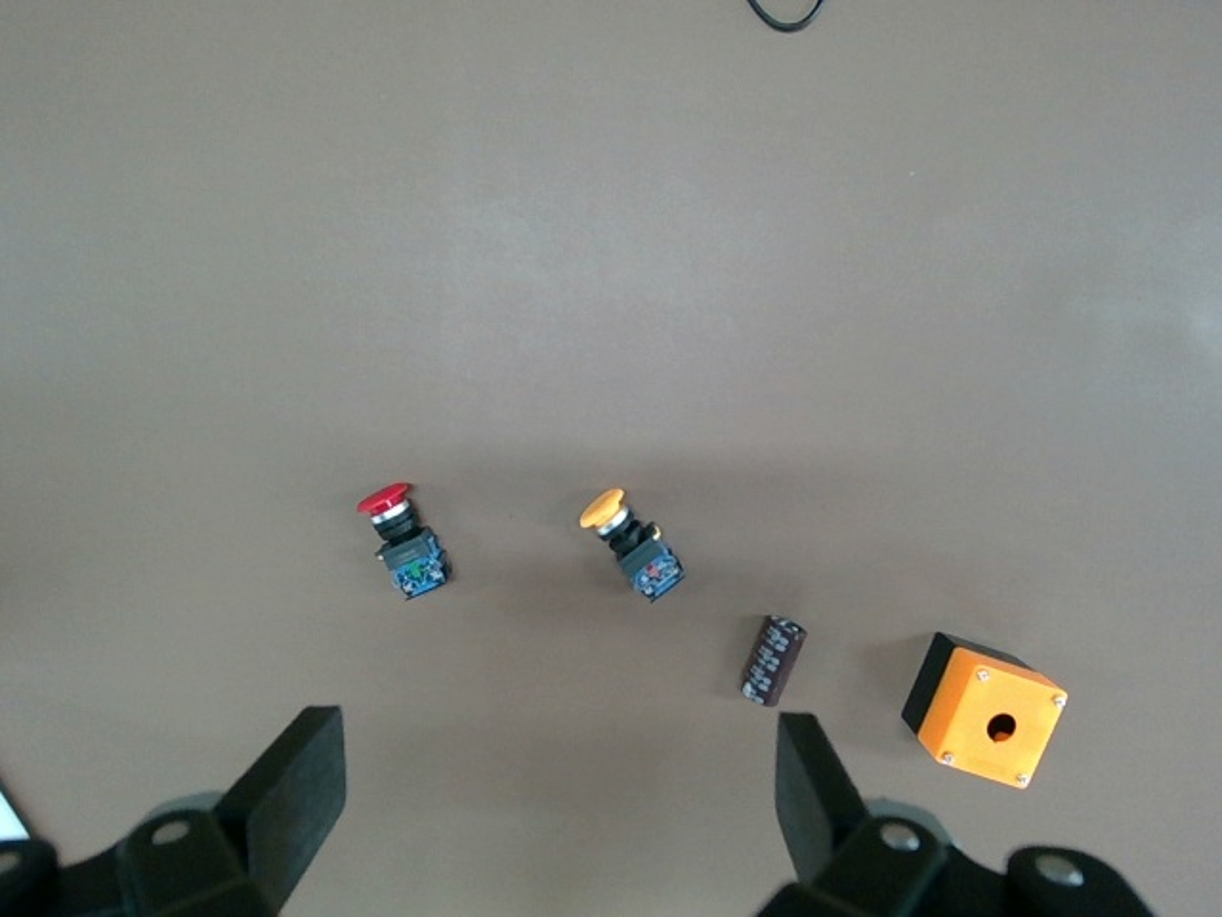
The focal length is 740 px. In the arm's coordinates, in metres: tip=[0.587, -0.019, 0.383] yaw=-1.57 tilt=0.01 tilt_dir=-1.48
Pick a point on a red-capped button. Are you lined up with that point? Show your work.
Red-capped button: pixel (388, 497)
Spot straight below the gripper: (588, 483)
Error right in the picture ≈ -0.139 m
Error up in the picture ≈ -0.004 m
Picture right, in the arm's axes = (cos(yaw), sin(yaw)) = (cos(-1.57), sin(-1.57)) = (0.001, -1.000)
Picture up, in the arm's axes = (-sin(yaw), cos(yaw)) = (1.000, 0.001)
Move = error right × picture right + error up × picture up = -0.139 × (0.001, -1.000) + (-0.004) × (1.000, 0.001) = (-0.004, 0.139) m
Goal = tip + move = (0.587, -0.019) + (-0.004, 0.139) = (0.583, 0.120) m
Distance to move = √((-0.004)² + 0.139²) = 0.139 m
Lined up (within 0.02 m)? 0.139 ≥ 0.02, so no
